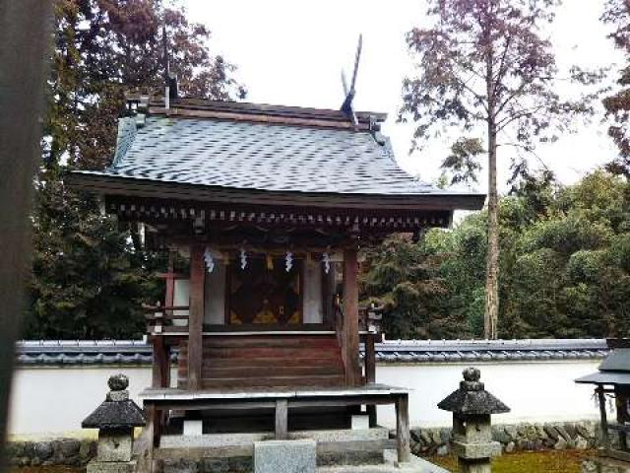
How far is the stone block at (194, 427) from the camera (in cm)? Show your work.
Opposite edges: (182, 428), (203, 428)
True size ≈ 26.5 cm
Apparent size = 203 - 182 = 21 px
Focal length ≈ 540 px
Depth = focal length × true size / apparent size = 540 × 26.5 / 21 = 681.4 cm
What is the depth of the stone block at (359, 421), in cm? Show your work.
Opposite edges: (350, 421), (369, 421)
True size ≈ 26.1 cm
Apparent size = 369 - 350 = 19 px
Depth = focal length × true size / apparent size = 540 × 26.1 / 19 = 741.8 cm
